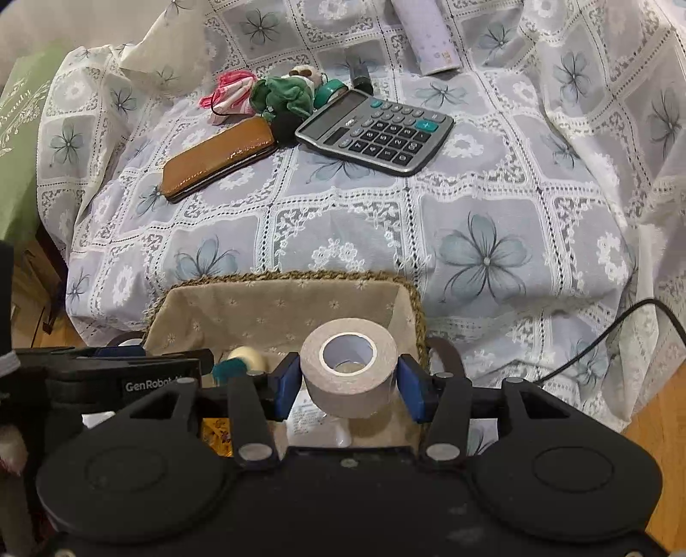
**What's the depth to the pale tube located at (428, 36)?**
approximately 344 mm

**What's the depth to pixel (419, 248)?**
approximately 244 mm

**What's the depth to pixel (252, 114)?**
approximately 424 mm

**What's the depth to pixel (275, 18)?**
approximately 368 mm

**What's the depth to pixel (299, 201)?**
approximately 278 mm

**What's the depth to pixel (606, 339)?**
approximately 223 mm

